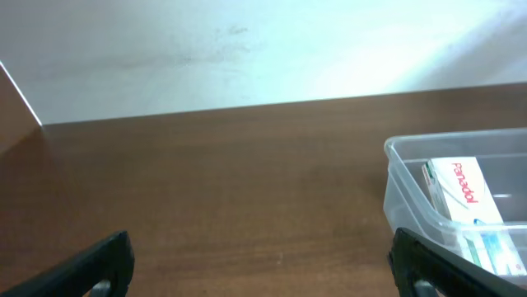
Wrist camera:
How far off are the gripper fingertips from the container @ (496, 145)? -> 34.5 cm
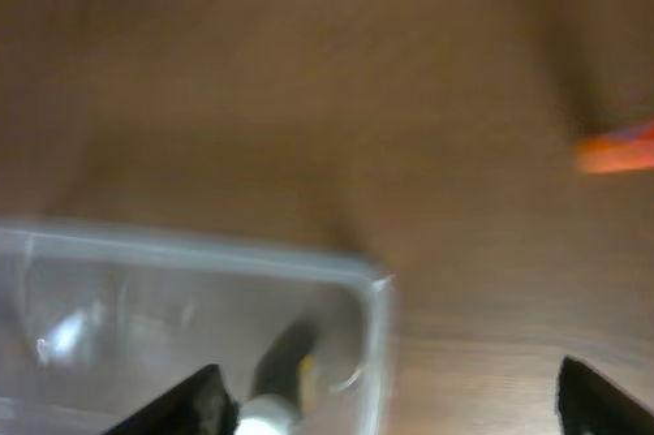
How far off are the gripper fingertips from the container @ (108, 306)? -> 33.3 cm
